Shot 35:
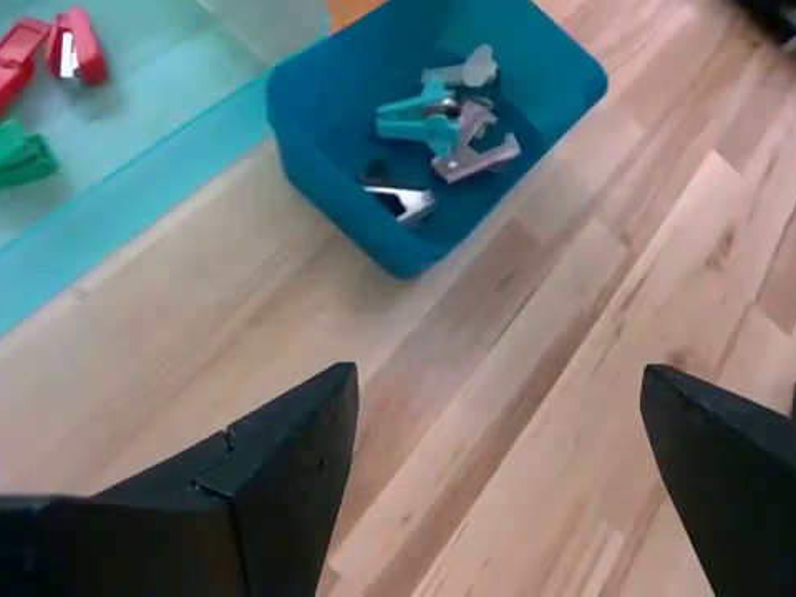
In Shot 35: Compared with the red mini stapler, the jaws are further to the right in the image.
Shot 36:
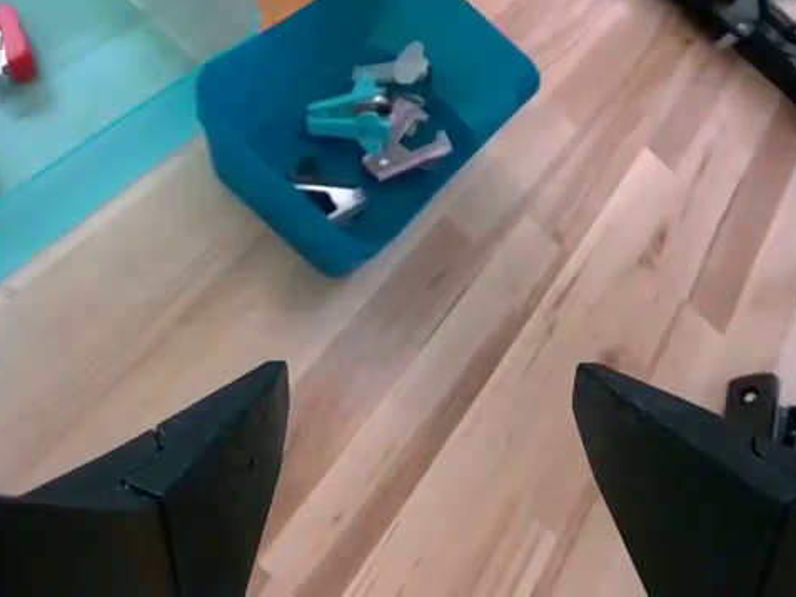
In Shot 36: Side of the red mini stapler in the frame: left.
